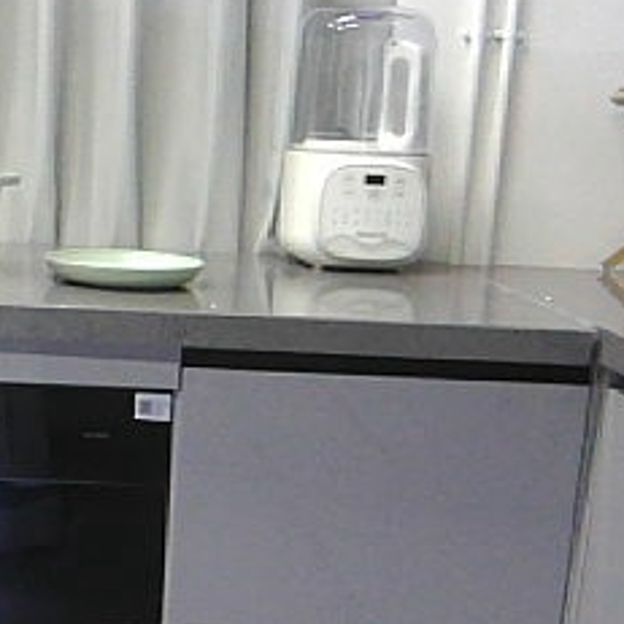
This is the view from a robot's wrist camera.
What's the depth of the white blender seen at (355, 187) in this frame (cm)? Roughly 184 centimetres
